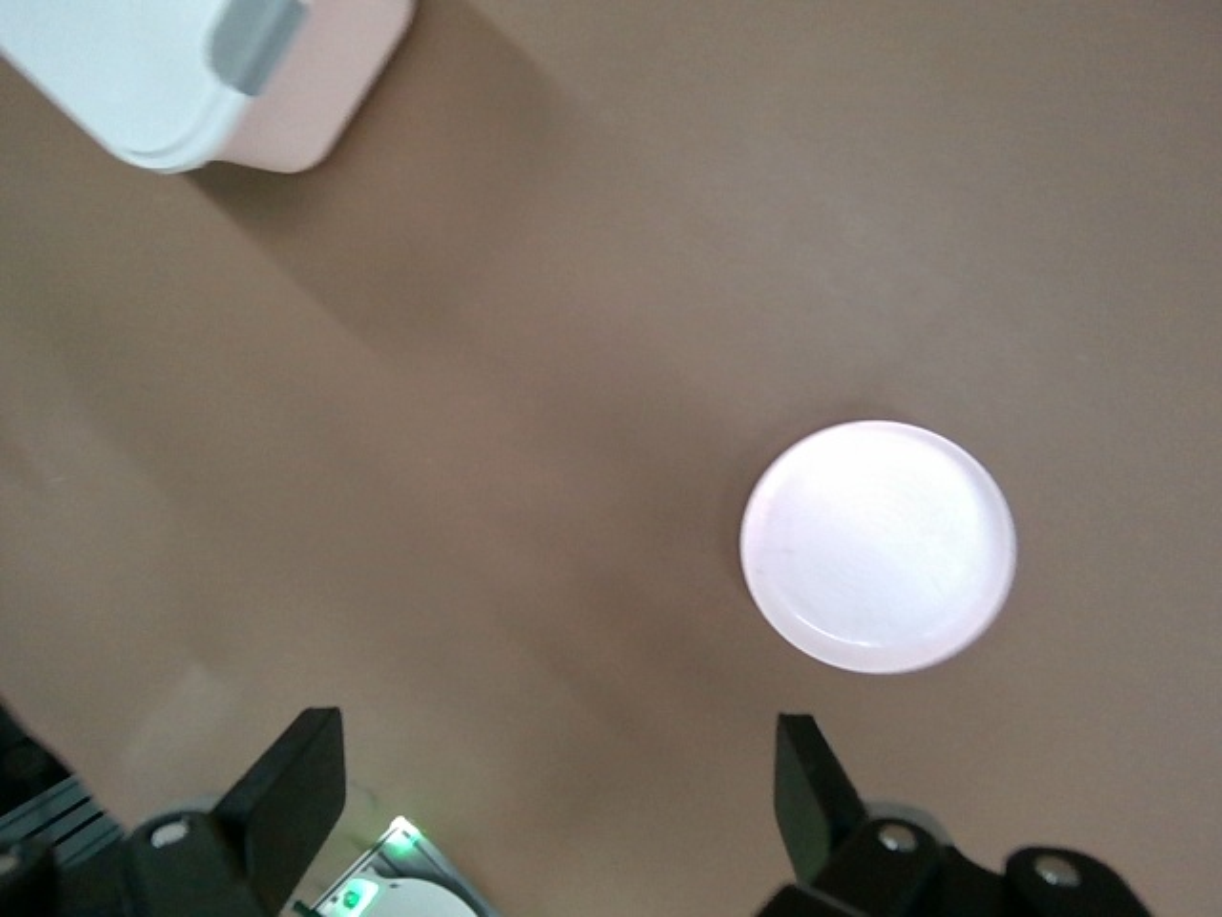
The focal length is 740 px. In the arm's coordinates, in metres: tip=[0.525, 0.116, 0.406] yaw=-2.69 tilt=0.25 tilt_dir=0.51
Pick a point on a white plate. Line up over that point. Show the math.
White plate: pixel (875, 545)
Where the gripper would land: (732, 469)
Error right in the picture ≈ 0.105 m
Error up in the picture ≈ -0.054 m
Picture right, in the arm's axes = (cos(yaw), sin(yaw)) = (cos(-2.69), sin(-2.69)) = (-0.900, -0.436)
Picture up, in the arm's axes = (-sin(yaw), cos(yaw)) = (0.436, -0.900)
Move = error right × picture right + error up × picture up = 0.105 × (-0.900, -0.436) + (-0.054) × (0.436, -0.900) = (-0.118, 0.003) m
Target = tip + move = (0.525, 0.116) + (-0.118, 0.003) = (0.407, 0.119) m
Distance to move = √((-0.118)² + 0.003²) = 0.118 m
Lined up to begin with (within 0.02 m)? 0.118 ≥ 0.02, so no
